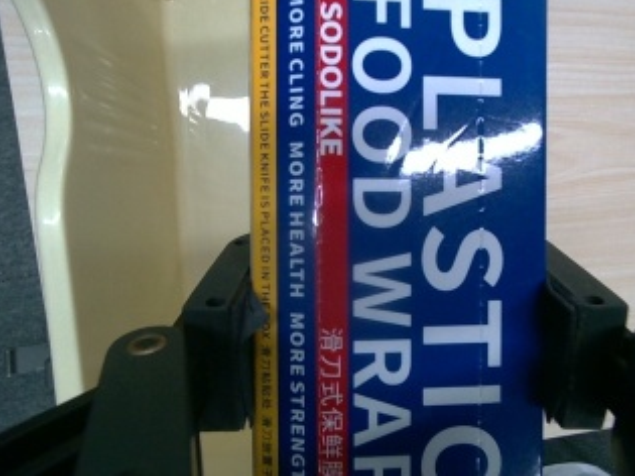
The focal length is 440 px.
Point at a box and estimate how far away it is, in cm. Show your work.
Pixel: (398, 77)
Edge pixels: (252, 232), (543, 232)
Size in pixels = 543 - 252 = 291 px
Physical size ≈ 5.4 cm
Depth = focal length · physical size / size in pixels = 440 · 5.4 / 291 = 8.2 cm
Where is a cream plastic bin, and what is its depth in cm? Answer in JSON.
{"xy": [142, 51], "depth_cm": 26.2}
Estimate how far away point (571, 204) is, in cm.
36.0
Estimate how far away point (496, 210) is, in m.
0.081
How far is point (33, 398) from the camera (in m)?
1.016
